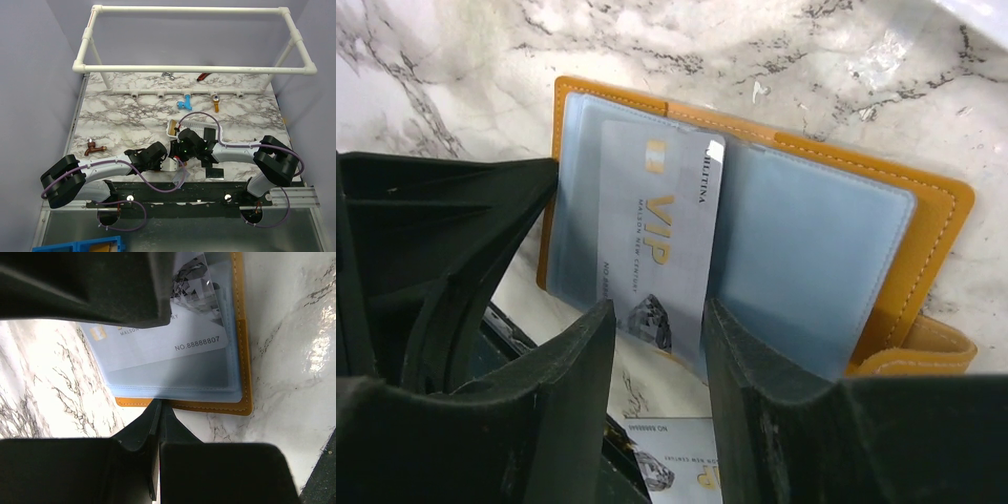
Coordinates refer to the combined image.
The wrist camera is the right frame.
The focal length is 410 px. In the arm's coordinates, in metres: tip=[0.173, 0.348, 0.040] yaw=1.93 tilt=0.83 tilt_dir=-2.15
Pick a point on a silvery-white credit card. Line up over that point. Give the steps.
Silvery-white credit card: at (662, 232)
Where the gripper would land: (674, 299)
Error right in the image ≈ -0.004 m
Error up in the image ≈ 0.026 m
Image right, in the arm's axes = (cos(yaw), sin(yaw)) = (cos(1.93), sin(1.93)) = (-0.352, 0.936)
Image up, in the arm's axes = (-sin(yaw), cos(yaw)) = (-0.936, -0.352)
Move = error right × image right + error up × image up = -0.004 × (-0.352, 0.936) + 0.026 × (-0.936, -0.352) = (-0.023, -0.013) m
Target = tip + move = (0.173, 0.348) + (-0.023, -0.013) = (0.150, 0.335) m
Length of the move = √((-0.023)² + (-0.013)²) = 0.026 m
Lined up to begin with (within 0.02 m)? 0.026 ≥ 0.02, so no
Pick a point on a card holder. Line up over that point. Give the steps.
Card holder: at (924, 210)
Where the gripper would land: (674, 299)
Error right in the image ≈ 0.078 m
Error up in the image ≈ 0.038 m
Image right, in the arm's axes = (cos(yaw), sin(yaw)) = (cos(1.93), sin(1.93)) = (-0.352, 0.936)
Image up, in the arm's axes = (-sin(yaw), cos(yaw)) = (-0.936, -0.352)
Move = error right × image right + error up × image up = 0.078 × (-0.352, 0.936) + 0.038 × (-0.936, -0.352) = (-0.063, 0.060) m
Target = tip + move = (0.173, 0.348) + (-0.063, 0.060) = (0.110, 0.408) m
Length of the move = √((-0.063)² + 0.060²) = 0.087 m
Lined up to begin with (within 0.02 m)? 0.087 ≥ 0.02, so no
